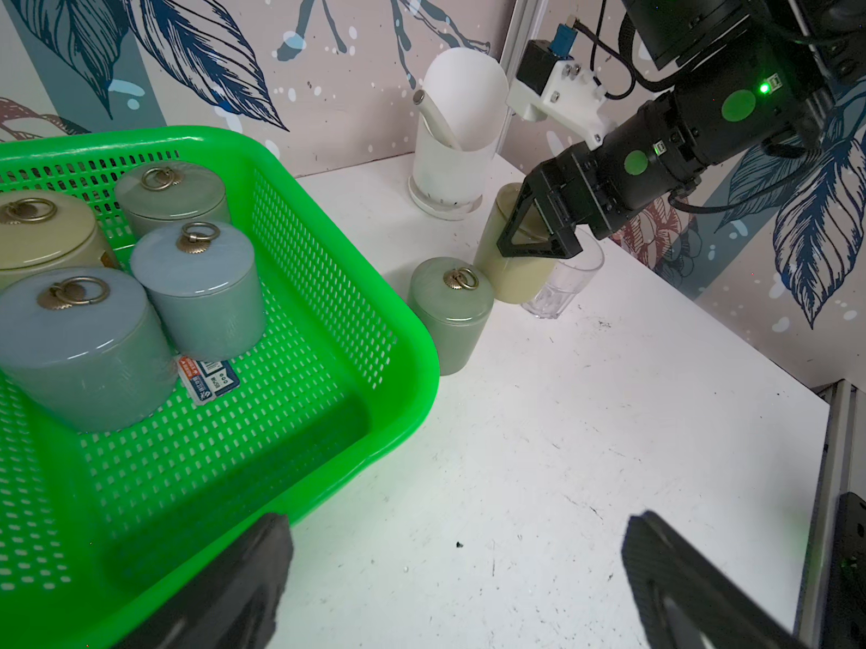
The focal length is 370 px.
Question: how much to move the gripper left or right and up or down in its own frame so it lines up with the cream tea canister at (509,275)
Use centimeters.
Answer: right by 4.9; down by 3.9

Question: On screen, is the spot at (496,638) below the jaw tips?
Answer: yes

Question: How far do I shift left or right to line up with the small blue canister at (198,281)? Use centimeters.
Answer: left by 19.0

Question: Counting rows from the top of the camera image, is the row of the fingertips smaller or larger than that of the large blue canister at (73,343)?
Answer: larger

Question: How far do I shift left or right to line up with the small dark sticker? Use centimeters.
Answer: left by 21.3

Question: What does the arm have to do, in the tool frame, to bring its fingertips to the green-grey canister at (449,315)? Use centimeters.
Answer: left by 0.9; down by 5.2; forward by 21.9

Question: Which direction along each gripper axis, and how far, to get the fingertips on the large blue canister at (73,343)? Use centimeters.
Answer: left by 23.0; down by 2.4; forward by 12.7

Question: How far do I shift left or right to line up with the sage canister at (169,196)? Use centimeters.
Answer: left by 24.3

